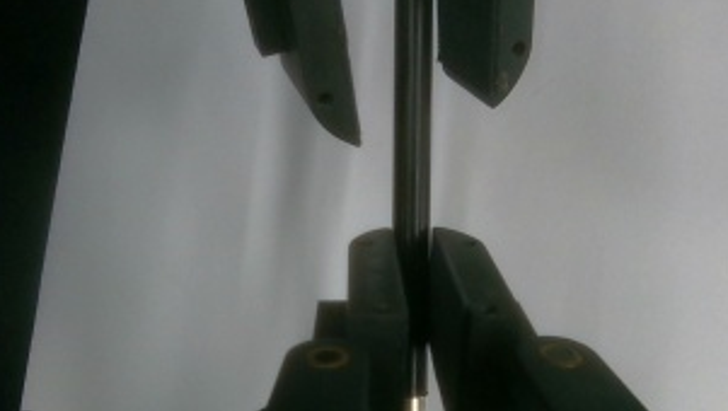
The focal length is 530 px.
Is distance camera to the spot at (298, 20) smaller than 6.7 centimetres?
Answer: no
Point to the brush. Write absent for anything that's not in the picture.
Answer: absent
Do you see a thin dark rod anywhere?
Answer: yes
